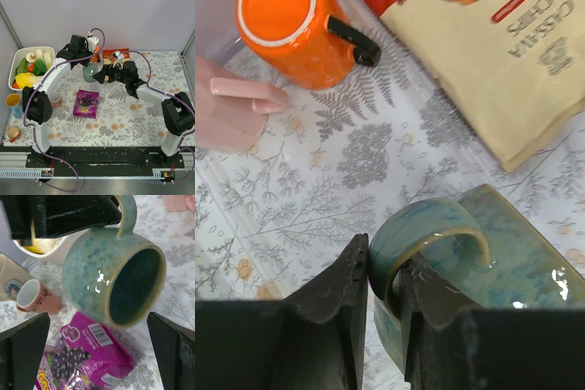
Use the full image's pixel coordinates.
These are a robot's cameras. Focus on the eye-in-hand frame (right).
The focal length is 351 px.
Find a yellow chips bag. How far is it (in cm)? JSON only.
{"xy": [538, 65], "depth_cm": 30.7}
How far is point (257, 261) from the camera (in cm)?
37.7
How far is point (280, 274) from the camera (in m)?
0.371
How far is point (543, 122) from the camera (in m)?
0.311
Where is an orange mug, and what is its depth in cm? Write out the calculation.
Location: (294, 36)
Edges: (246, 45), (377, 45)
Apparent size = 377 - 246 = 131 px
Actual size ~ 11.1 cm
Distance from the camera = focal length * actual size / apparent size = 351 * 11.1 / 131 = 29.7 cm
